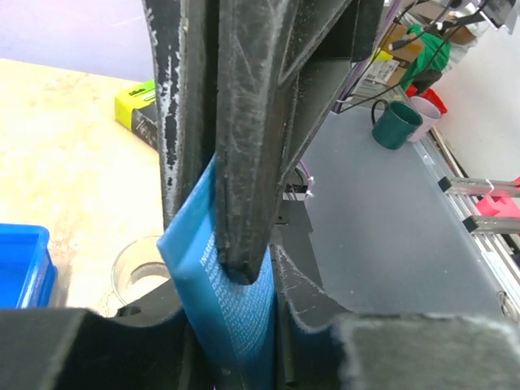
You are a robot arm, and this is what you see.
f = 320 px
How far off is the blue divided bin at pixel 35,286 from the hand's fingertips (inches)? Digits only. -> 10.2
